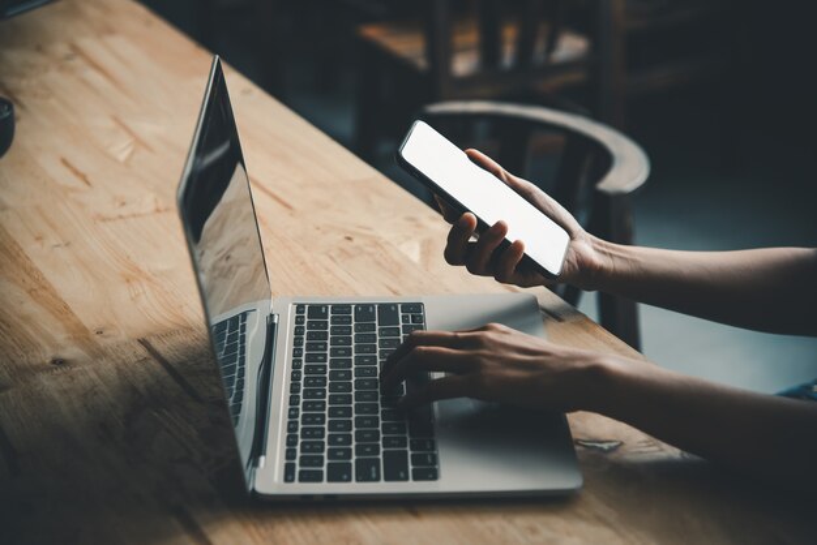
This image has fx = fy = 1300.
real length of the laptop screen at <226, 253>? 27.8 centimetres
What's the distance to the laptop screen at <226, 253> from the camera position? 88.5 centimetres
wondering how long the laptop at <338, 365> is 31.5 centimetres
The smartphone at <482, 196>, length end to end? 15.8 centimetres
